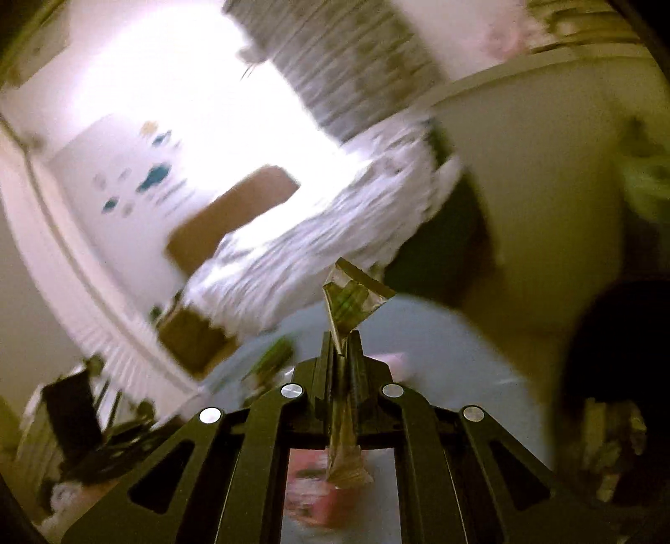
Calculate the distance from the crumpled foil wrapper at x=352, y=301 to the spot at pixel x=390, y=141. (Unit: cm) Use a full sentence. -> From the crumpled foil wrapper at x=352, y=301 to the spot at pixel x=390, y=141 it is 159.6 cm.
Give the 3D distance separating the spot at pixel x=465, y=396 and the red packet at x=318, y=498. (Unit: cm) Use a full sentence. -> The red packet at x=318, y=498 lies at a distance from the spot at pixel x=465, y=396 of about 14.3 cm.
Can you tell me whether the spot at pixel x=390, y=141 or the red packet at x=318, y=498 is closer to the camera? Use a full sentence. -> For the spot at pixel x=390, y=141 versus the red packet at x=318, y=498, closer to the camera is the red packet at x=318, y=498.
Need to know how much deeper the spot at pixel x=465, y=396 is than the crumpled foil wrapper at x=352, y=301. (Unit: cm) Use a full sentence. -> Compared with the crumpled foil wrapper at x=352, y=301, the spot at pixel x=465, y=396 is farther from the lens by 5.4 cm.
